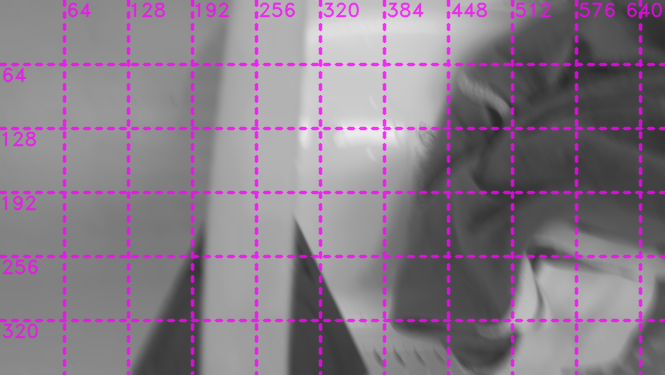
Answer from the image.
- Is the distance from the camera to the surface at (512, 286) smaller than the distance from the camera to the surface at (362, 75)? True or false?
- True.
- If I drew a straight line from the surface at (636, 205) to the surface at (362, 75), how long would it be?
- About 0.114 meters.
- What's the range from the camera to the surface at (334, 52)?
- About 0.194 meters.
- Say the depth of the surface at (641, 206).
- About 0.167 meters.
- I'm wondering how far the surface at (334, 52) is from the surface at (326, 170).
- About 0.053 meters.
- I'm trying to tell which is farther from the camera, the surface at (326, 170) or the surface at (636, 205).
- The surface at (326, 170).
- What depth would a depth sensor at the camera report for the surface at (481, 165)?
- About 0.191 meters.
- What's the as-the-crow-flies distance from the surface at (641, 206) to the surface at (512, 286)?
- About 0.055 meters.
